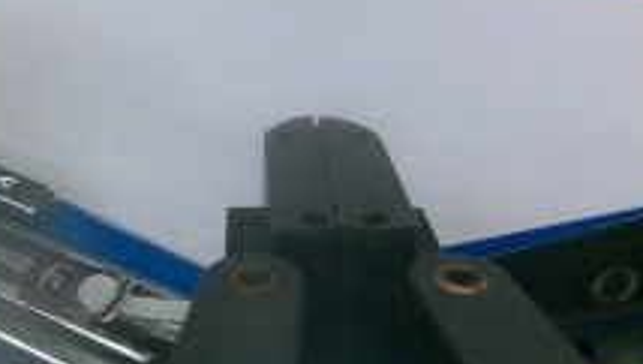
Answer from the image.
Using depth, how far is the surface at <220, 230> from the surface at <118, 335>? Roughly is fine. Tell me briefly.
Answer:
Around 5 cm.
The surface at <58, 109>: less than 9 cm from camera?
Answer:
Nope.
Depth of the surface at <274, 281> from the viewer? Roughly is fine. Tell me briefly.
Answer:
7 cm.
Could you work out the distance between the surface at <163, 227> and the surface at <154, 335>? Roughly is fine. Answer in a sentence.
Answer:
I'd say 6 cm.
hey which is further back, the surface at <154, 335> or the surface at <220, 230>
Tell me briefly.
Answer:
The surface at <220, 230>, by depth.
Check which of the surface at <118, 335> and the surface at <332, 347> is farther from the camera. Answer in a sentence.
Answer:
The surface at <118, 335> is farther.
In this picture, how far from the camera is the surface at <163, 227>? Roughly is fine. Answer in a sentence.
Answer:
I'd estimate 18 cm.
